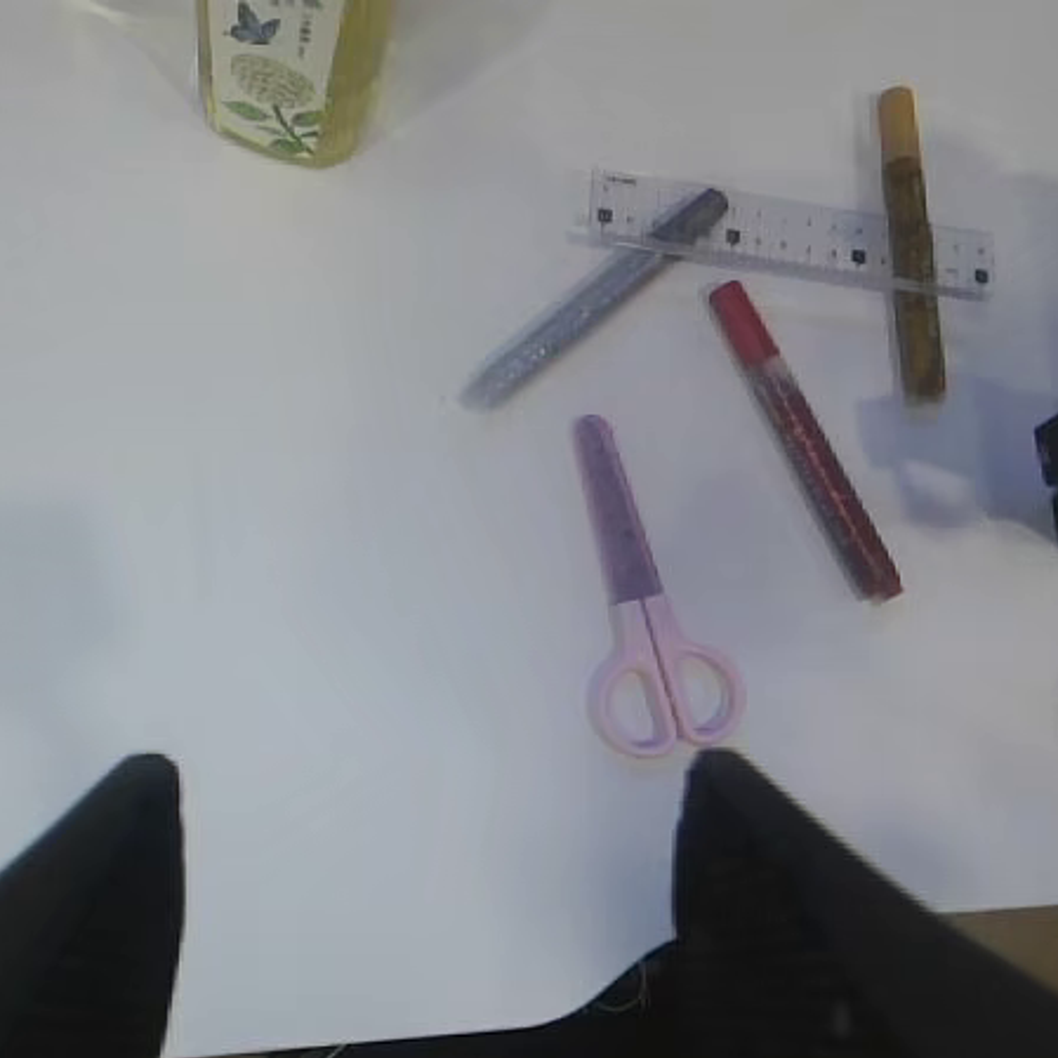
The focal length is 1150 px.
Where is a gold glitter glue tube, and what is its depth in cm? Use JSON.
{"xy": [908, 234], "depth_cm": 44.7}
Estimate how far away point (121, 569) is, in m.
0.387
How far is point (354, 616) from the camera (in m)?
0.395
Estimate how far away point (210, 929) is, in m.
0.367
